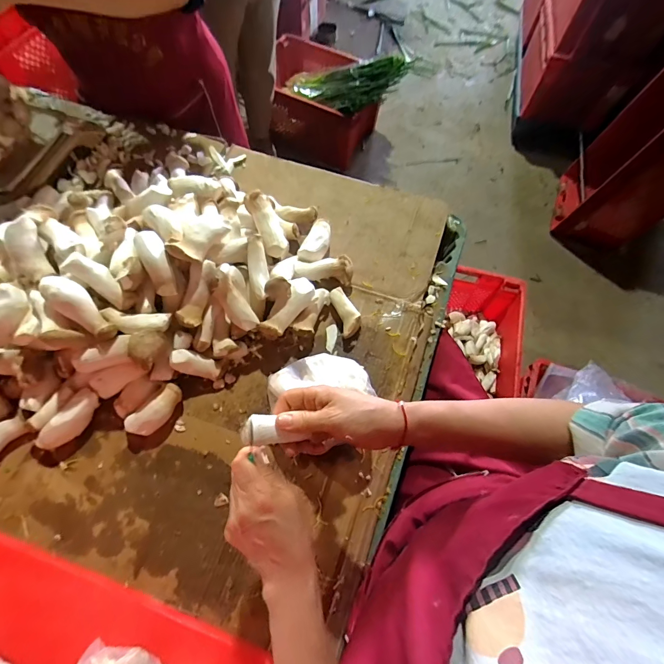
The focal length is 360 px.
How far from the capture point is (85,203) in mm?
641

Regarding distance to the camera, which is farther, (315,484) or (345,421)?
(315,484)

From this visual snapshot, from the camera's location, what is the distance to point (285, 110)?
1.79 meters

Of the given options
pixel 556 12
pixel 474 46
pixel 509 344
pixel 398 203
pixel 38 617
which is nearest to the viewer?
pixel 38 617

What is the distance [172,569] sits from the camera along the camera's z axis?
1.609 ft

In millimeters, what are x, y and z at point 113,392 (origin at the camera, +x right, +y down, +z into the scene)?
(-335, 92, 553)

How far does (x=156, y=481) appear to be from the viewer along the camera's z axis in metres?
0.53

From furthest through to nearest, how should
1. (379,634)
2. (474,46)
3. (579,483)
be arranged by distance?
(474,46)
(379,634)
(579,483)

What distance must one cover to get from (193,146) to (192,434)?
0.62 metres

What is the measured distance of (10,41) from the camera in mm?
930

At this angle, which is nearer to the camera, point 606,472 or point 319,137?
point 606,472

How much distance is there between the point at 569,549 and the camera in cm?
23.3

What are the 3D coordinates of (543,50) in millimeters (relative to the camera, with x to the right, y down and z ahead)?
(945, -1260, 1618)

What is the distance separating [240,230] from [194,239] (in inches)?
4.27

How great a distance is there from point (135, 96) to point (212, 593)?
3.226 feet

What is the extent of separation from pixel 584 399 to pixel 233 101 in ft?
4.06

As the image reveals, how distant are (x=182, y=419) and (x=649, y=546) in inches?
21.73

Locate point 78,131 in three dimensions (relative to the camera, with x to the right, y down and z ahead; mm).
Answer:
(-515, -408, 735)

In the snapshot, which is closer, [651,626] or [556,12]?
[651,626]

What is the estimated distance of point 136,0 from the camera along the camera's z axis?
57.1cm

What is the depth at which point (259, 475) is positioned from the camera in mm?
357

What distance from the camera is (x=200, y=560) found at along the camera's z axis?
1.617 ft

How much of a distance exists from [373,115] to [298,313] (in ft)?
5.45
